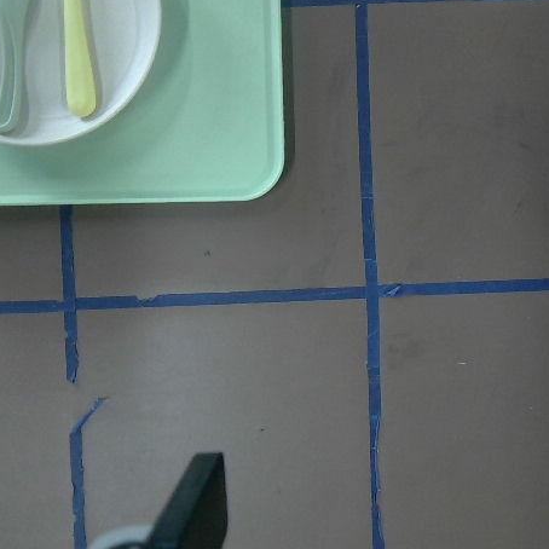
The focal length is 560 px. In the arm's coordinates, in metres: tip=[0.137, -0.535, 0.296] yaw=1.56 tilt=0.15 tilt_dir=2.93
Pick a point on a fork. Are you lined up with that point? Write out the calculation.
Fork: at (76, 40)
Going straight down, the gripper lands at: (358, 346)
Gap right in the image ≈ -0.215 m
Gap up in the image ≈ 0.247 m
Image right, in the arm's axes = (cos(yaw), sin(yaw)) = (cos(1.56), sin(1.56)) = (0.011, 1.000)
Image up, in the arm's axes = (-sin(yaw), cos(yaw)) = (-1.000, 0.011)
Move = gap right · image right + gap up · image up = -0.215 · (0.011, 1.000) + 0.247 · (-1.000, 0.011) = (-0.249, -0.212) m
Target = tip + move = (0.137, -0.535) + (-0.249, -0.212) = (-0.112, -0.747) m
Distance to move = √((-0.249)² + (-0.212)²) = 0.327 m
Lined up (within 0.02 m)? 0.327 ≥ 0.02, so no
